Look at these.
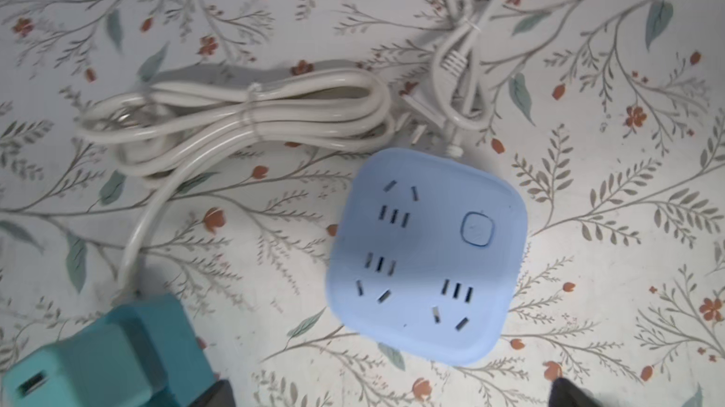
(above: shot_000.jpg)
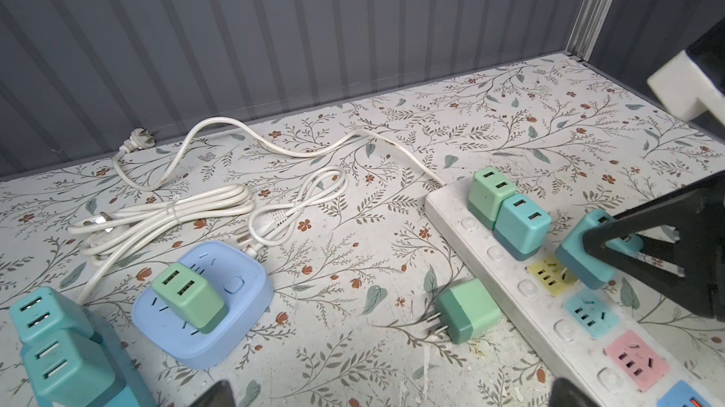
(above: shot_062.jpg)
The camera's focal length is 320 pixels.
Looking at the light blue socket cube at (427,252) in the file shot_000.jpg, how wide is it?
Roughly 0.098 metres.
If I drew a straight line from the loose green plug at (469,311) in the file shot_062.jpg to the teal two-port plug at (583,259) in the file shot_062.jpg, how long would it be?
Roughly 0.099 metres.
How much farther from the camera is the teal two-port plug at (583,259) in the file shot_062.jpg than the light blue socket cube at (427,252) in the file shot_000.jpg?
0.080 metres.
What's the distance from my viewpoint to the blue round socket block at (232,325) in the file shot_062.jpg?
Roughly 0.273 metres.
